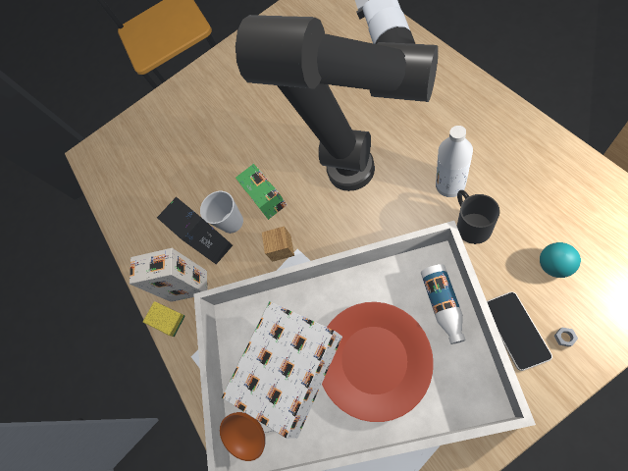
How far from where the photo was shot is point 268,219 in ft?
3.469

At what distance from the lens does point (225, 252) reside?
1.044m

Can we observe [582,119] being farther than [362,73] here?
Yes

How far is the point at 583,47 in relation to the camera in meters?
2.051

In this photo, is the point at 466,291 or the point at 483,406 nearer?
the point at 483,406

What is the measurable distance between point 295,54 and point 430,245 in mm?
553

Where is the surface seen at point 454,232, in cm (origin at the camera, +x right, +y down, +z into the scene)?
(29.4, -0.7, 85.7)

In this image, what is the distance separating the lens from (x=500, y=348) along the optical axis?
75.4 centimetres

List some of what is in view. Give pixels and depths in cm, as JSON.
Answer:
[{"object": "cup", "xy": [220, 210], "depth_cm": 106.8}, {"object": "cube", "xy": [278, 243], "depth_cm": 96.2}, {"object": "bowl", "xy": [242, 436], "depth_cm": 84.7}, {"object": "sponge", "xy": [164, 319], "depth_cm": 99.2}]

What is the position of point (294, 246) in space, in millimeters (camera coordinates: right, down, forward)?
(-47, 28, 1013)

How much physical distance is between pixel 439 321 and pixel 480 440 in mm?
226

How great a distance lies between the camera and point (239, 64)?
1.886 ft

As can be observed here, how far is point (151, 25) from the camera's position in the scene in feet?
7.125

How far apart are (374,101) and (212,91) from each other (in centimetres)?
51.4

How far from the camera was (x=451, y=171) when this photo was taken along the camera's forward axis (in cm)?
86.4

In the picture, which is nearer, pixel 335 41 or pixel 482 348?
pixel 335 41

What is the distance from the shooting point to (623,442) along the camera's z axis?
1.422 m

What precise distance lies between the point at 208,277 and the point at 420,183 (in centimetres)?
57.5
